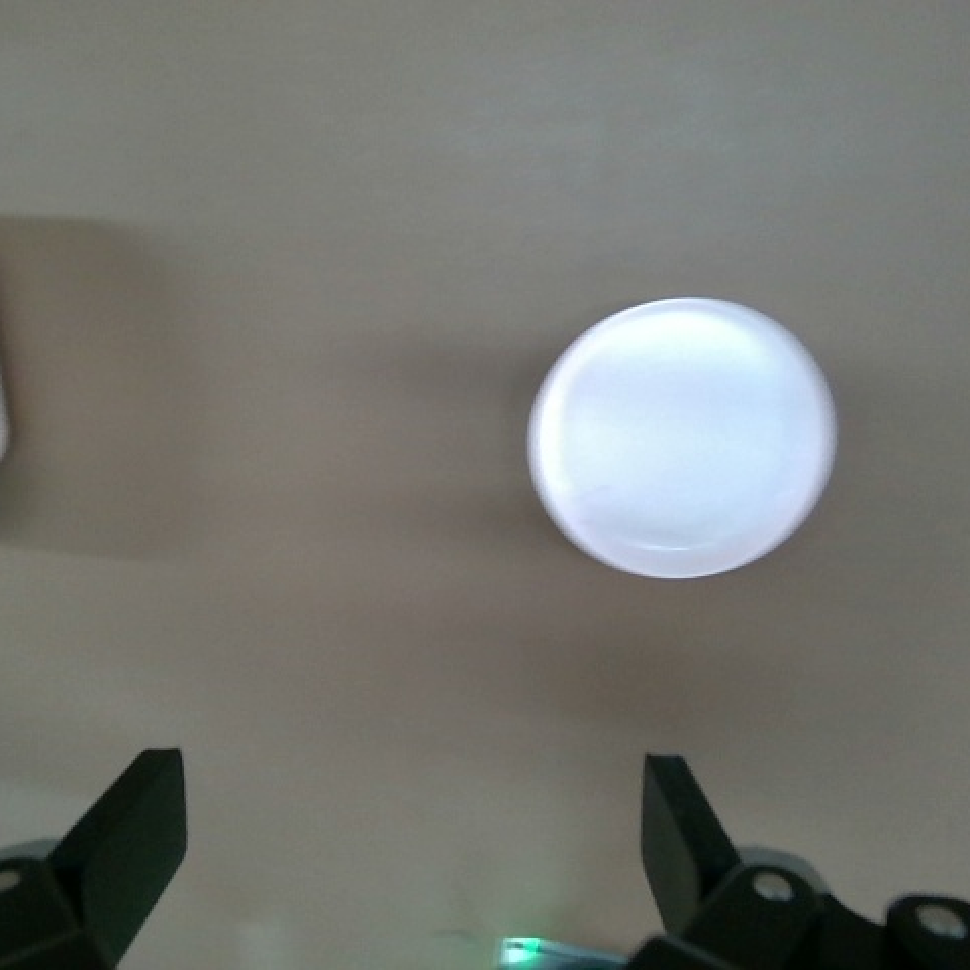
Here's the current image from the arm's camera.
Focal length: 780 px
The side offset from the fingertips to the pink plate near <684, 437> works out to 15.2 cm to the right.
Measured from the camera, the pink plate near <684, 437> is 51.1 cm away.
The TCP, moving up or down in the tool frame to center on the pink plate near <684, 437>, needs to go 5.2 cm up.
